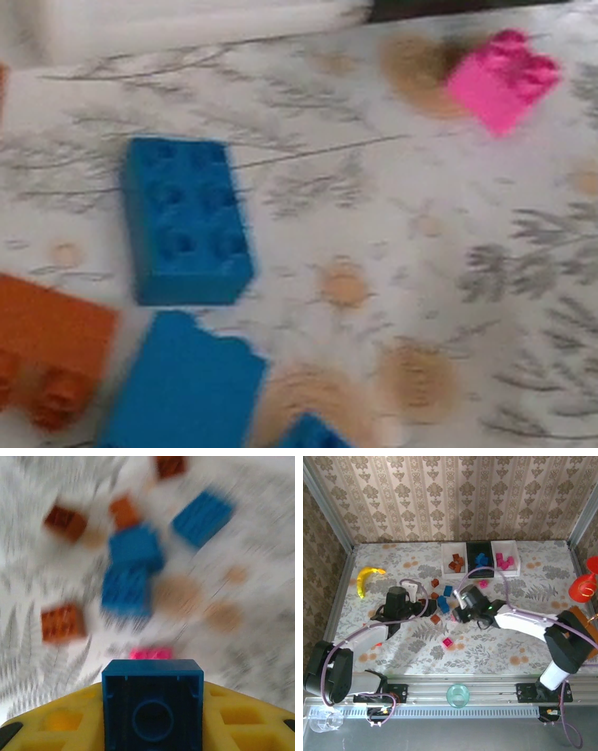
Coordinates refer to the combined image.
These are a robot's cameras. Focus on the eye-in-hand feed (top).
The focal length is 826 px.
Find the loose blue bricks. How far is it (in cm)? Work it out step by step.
Location: (180, 216)
Edges: (176, 140), (197, 304)
Apparent size = sqrt((197 - 176)^2 + (304 - 140)^2) = 165 px
Real size ≈ 4.9 cm
Depth = focal length * real size / apparent size = 826 * 4.9 / 165 = 24.5 cm
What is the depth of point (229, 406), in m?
0.197
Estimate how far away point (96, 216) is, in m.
0.251
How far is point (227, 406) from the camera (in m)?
0.197
